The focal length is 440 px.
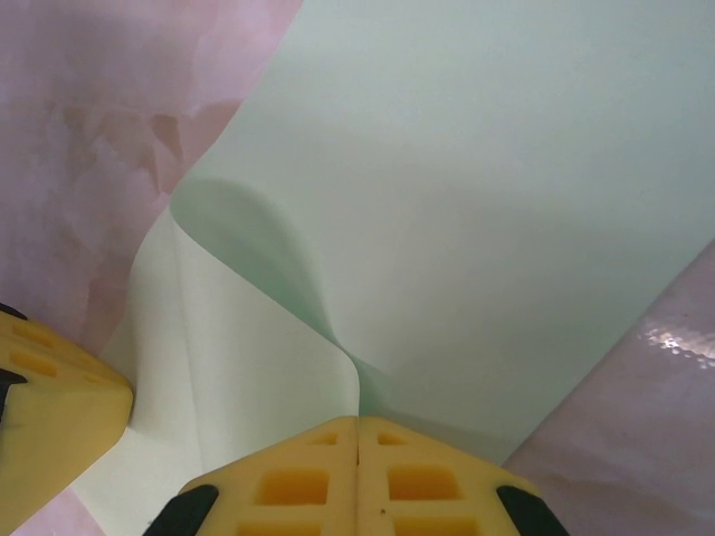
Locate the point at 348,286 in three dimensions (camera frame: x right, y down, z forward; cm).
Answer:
(-0.2, 0.3, 9.6)

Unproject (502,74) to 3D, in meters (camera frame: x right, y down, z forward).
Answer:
(0.028, -0.038, 0.084)

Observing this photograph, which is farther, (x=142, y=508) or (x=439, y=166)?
(x=142, y=508)

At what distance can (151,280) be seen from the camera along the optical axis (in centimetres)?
11.6

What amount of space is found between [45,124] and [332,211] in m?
0.101

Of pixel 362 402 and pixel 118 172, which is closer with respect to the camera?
pixel 362 402

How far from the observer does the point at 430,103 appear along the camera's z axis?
0.089m

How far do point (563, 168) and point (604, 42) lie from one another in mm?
23

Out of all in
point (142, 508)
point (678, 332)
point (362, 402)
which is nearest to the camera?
point (678, 332)

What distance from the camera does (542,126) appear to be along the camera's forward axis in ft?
0.267

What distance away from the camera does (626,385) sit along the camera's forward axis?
0.251 feet

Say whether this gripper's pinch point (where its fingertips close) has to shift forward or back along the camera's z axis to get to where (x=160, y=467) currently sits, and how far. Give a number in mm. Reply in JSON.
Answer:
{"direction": "forward", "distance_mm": 21}

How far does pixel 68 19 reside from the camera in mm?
127

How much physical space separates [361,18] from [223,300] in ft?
0.231

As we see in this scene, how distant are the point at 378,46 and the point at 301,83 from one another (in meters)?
0.019

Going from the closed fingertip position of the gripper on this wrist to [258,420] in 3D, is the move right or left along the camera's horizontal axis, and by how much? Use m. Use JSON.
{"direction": "left", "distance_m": 0.023}

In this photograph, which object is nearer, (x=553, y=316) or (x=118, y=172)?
(x=553, y=316)

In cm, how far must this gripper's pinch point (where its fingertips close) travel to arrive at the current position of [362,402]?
0.8

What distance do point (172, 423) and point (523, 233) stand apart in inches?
3.78

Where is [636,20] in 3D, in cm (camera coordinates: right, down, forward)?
(4.9, -4.4, 7.6)

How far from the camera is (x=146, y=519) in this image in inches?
4.61

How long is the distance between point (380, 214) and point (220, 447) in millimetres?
67

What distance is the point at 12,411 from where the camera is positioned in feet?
0.277

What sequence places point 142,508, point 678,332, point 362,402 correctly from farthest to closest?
1. point 142,508
2. point 362,402
3. point 678,332

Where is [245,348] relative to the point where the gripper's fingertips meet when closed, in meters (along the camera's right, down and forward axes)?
(-0.027, -0.018, 0.008)

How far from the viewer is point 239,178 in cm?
10.6

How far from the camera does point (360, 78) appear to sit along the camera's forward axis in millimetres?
94
